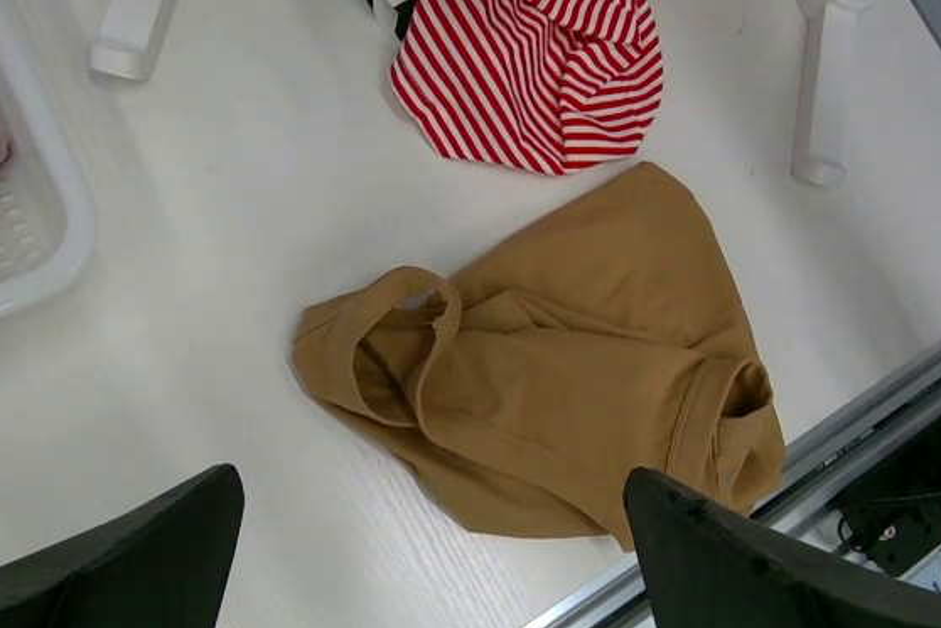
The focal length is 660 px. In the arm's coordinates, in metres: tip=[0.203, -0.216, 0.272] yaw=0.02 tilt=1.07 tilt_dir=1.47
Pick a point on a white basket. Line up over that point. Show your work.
White basket: at (24, 240)
Going straight down, the gripper lands at: (352, 508)
Error right in the image ~ -0.199 m
Error up in the image ~ 0.152 m
Image right, in the arm's axes = (cos(yaw), sin(yaw)) = (cos(0.02), sin(0.02)) = (1.000, 0.020)
Image up, in the arm's axes = (-sin(yaw), cos(yaw)) = (-0.020, 1.000)
Move = error right * image right + error up * image up = -0.199 * (1.000, 0.020) + 0.152 * (-0.020, 1.000) = (-0.202, 0.148) m
Goal = tip + move = (0.203, -0.216) + (-0.202, 0.148) = (0.001, -0.068) m
Distance to move = sqrt((-0.202)**2 + 0.148**2) = 0.250 m
Lined up before moving (within 0.02 m)? 0.250 >= 0.02, so no
